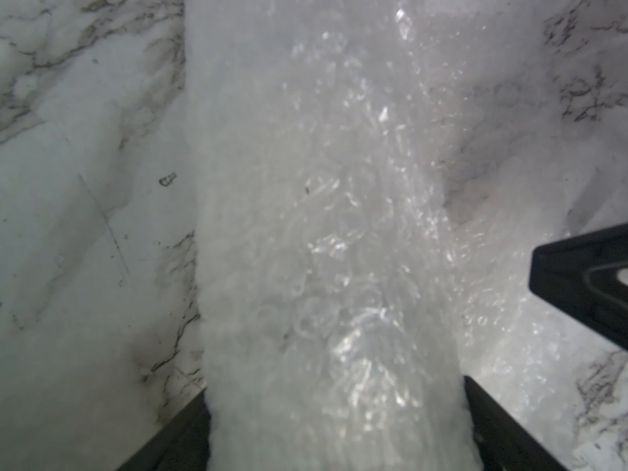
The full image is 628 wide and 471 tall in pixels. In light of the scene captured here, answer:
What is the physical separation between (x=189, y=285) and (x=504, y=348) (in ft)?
0.508

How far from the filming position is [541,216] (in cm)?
11.9

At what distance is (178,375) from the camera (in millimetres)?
132

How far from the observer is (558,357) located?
11.7 cm

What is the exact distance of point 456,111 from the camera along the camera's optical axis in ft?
0.406

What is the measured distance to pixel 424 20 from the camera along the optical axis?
0.126m

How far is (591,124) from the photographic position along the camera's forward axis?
119mm

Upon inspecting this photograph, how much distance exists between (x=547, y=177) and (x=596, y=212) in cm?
2.9

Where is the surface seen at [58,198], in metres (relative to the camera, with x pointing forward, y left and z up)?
(0.139, 0.121, 0.017)

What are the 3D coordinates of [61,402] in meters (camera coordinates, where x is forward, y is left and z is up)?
(0.136, 0.119, -0.074)

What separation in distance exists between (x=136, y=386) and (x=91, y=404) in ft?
0.074

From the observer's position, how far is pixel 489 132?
4.82 inches

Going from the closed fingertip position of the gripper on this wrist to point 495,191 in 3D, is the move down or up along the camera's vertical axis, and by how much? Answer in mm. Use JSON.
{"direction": "up", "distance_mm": 72}

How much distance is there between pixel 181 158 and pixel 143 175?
2.0cm

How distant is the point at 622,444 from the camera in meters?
0.114

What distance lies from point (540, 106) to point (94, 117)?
218 millimetres

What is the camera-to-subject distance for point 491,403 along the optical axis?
74 millimetres

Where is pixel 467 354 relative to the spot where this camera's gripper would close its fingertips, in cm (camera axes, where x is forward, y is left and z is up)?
(2.6, -6.5, -0.2)

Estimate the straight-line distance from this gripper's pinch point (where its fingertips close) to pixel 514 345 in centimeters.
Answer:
9.2

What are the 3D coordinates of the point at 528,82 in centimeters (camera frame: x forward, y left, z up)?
(12.2, -10.6, 7.1)

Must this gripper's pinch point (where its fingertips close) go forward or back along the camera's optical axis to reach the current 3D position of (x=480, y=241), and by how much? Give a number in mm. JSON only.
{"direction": "forward", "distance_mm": 26}
